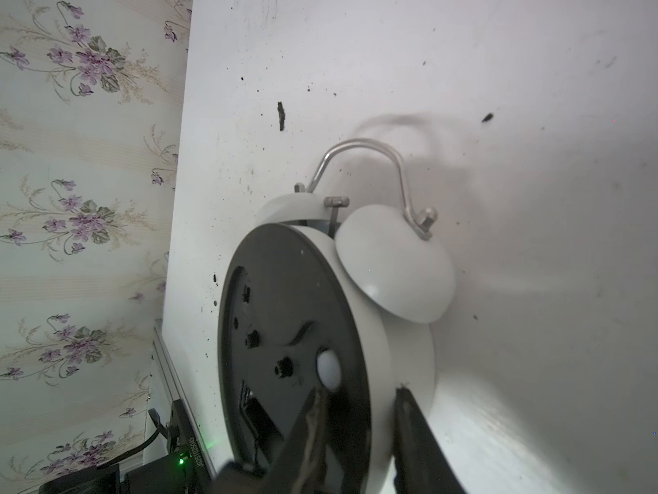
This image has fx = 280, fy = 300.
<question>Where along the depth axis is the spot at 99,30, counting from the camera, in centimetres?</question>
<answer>about 45.3 cm</answer>
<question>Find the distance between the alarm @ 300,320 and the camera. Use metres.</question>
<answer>about 0.096 m</answer>
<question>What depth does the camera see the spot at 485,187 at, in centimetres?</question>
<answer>about 9.8 cm</answer>
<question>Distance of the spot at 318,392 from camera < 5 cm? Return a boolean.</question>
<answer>false</answer>
